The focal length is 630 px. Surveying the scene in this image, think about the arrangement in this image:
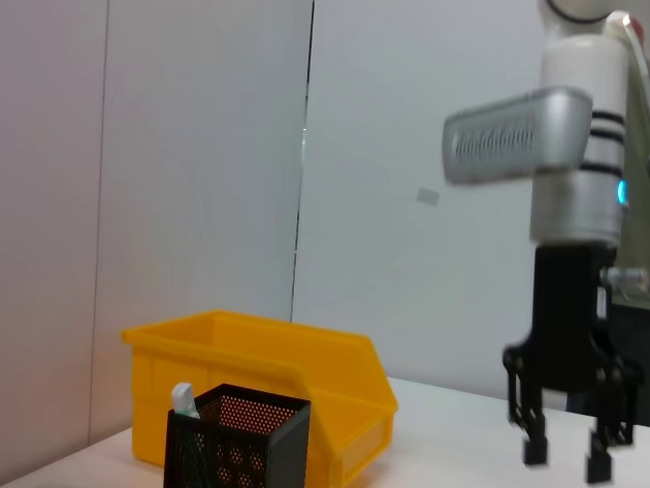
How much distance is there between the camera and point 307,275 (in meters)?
0.958

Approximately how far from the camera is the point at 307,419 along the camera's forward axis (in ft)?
1.420

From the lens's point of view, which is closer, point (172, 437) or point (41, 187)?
point (172, 437)

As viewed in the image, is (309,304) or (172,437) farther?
(309,304)

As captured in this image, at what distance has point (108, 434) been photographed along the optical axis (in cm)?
63.7

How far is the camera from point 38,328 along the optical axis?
545 mm

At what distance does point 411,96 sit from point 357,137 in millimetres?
95

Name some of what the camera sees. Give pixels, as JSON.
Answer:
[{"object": "trash can", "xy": [293, 357]}]

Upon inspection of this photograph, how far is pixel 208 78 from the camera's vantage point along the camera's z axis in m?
0.727

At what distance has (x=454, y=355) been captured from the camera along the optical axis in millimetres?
884

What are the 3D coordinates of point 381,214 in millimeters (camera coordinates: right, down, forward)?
(82, -43, 911)

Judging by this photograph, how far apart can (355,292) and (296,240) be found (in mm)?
121

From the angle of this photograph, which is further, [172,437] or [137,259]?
[137,259]

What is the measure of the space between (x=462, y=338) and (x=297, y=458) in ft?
1.654

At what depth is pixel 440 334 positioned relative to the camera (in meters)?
0.890

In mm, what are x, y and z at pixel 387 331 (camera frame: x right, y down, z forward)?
(91, 128, 918)

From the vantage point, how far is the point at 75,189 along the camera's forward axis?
1.857 feet

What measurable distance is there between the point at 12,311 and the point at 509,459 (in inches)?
19.22
